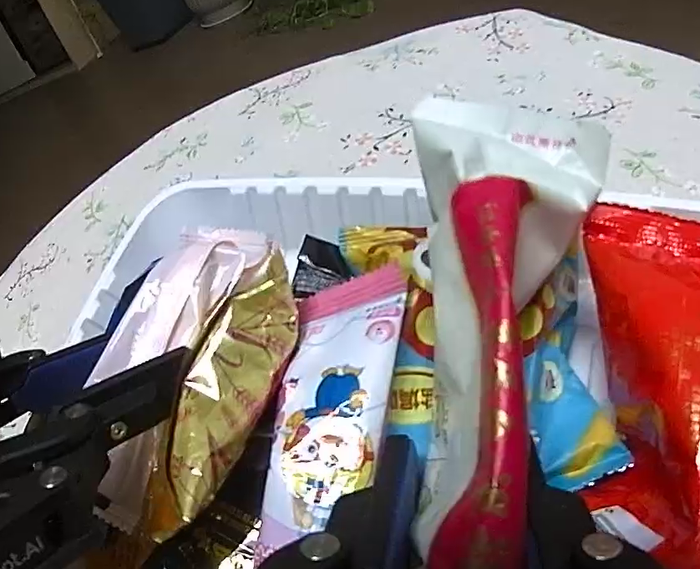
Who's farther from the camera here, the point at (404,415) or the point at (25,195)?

point at (25,195)

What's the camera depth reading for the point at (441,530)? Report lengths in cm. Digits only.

8.5

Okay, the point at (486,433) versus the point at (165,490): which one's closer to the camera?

point at (486,433)

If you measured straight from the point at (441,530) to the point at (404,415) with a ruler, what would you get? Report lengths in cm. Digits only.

3.3

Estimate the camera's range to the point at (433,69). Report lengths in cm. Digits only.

29.8

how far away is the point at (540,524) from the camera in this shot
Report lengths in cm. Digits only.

7.7

